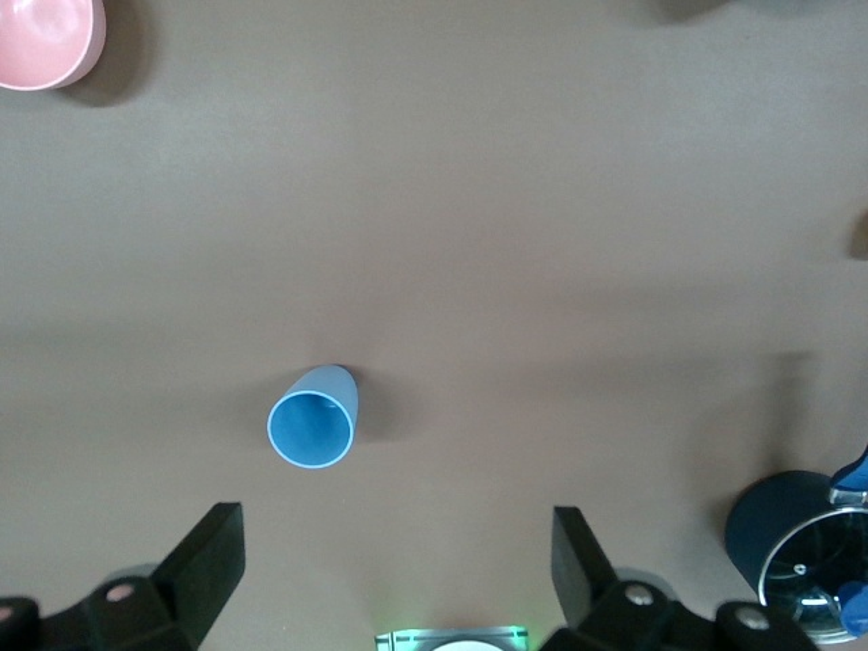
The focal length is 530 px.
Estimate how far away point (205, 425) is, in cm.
59.1
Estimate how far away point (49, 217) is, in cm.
52.9
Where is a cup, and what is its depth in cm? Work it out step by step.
Pixel: (312, 421)
Edges: (283, 456), (354, 384)
Apparent size = √((354 - 283)² + (456 - 384)²) = 101 px
True size ≈ 10.0 cm
Distance from the camera = focal length · true size / apparent size = 530 · 10.0 / 101 = 52.5 cm
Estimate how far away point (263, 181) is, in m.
0.521
